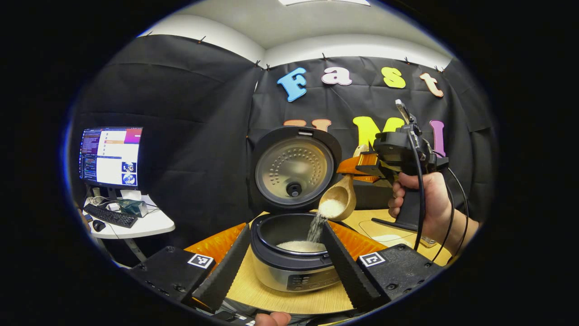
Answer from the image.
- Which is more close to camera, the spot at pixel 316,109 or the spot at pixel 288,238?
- The spot at pixel 288,238.
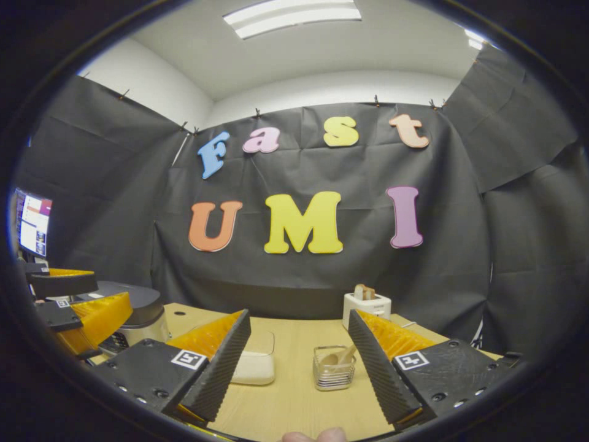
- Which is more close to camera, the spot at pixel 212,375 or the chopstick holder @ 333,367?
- The spot at pixel 212,375.
